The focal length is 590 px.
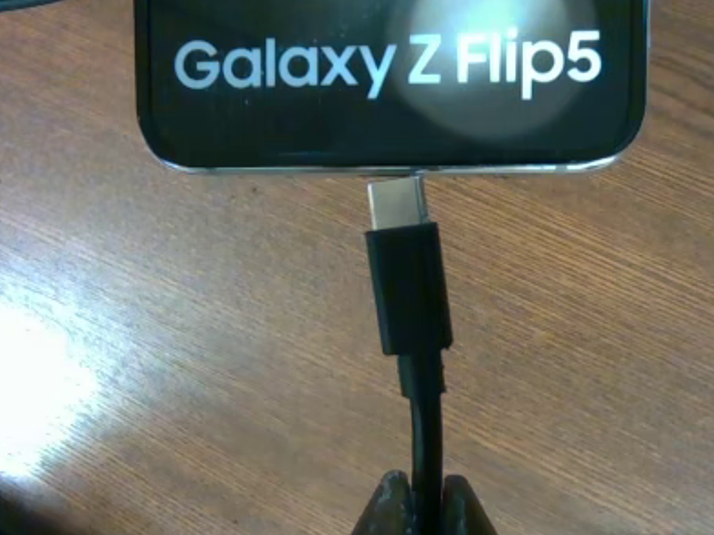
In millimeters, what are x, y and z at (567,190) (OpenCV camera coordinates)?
(100, -37, 271)

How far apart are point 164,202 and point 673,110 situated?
260 millimetres

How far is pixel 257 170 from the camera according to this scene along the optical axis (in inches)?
3.41

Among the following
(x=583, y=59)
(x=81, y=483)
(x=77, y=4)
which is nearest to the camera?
(x=583, y=59)

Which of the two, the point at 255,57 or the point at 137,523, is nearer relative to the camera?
the point at 255,57

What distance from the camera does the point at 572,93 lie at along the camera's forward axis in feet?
0.250

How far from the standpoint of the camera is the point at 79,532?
31.9 centimetres

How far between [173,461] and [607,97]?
291 millimetres

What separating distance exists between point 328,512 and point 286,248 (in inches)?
5.15

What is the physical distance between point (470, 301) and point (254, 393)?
0.385ft

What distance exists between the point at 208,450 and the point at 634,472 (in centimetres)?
20.5

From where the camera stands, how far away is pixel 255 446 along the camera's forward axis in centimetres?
29.8

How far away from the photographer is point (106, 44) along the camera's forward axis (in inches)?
13.89

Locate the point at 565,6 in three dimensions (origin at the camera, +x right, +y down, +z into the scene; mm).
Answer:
(27, -34, 76)

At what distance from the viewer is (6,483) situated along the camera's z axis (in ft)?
1.097

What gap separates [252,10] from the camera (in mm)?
85

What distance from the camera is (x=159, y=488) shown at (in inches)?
12.18

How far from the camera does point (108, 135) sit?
0.345 m

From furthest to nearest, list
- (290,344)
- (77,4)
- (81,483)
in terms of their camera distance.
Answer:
(77,4) → (81,483) → (290,344)

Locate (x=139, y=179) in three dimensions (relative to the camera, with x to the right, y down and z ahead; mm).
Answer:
(-115, -47, 336)

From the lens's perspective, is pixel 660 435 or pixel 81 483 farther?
pixel 81 483

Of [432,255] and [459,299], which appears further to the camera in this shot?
[459,299]
